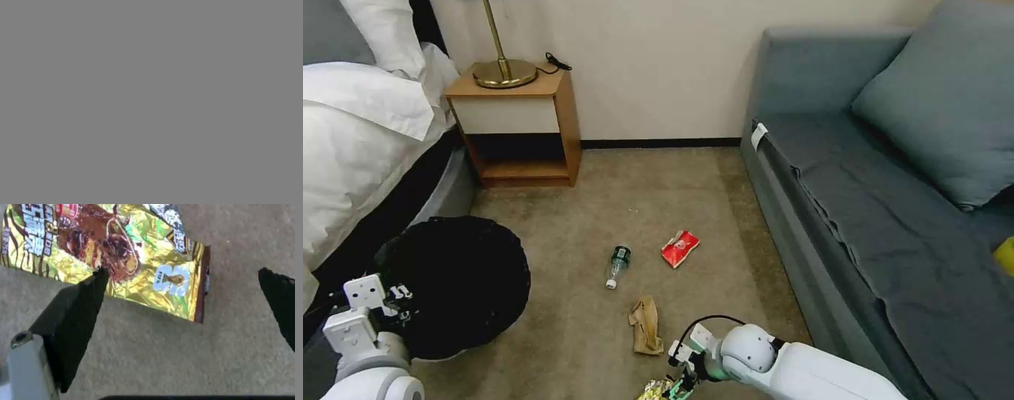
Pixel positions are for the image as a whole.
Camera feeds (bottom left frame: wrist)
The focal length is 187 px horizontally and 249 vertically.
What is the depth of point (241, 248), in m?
0.166
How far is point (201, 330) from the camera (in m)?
0.166
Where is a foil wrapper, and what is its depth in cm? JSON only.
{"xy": [104, 247], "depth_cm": 16.2}
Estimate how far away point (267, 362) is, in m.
0.159
